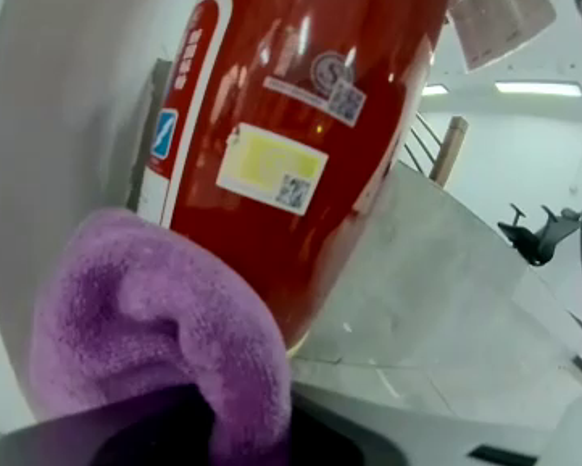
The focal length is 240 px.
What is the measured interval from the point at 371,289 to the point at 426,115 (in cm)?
516.8

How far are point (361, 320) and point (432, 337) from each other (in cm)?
17.9

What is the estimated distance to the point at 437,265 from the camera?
338mm

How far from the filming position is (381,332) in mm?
353

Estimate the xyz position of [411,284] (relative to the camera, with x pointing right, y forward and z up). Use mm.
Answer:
(175, 336, -70)

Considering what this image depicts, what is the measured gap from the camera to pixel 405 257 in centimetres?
31.7

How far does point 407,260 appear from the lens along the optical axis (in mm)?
319

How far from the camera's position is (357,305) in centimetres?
32.1

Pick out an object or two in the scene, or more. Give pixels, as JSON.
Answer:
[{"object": "purple cloth", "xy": [158, 324]}, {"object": "fire extinguisher", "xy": [310, 91]}]

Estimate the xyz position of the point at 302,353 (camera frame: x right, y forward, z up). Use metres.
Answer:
(0.021, 0.327, -0.173)

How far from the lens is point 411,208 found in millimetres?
295

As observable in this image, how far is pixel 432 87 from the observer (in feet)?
12.093

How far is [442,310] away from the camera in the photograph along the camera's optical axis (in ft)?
1.232

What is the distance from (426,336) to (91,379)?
0.469 metres
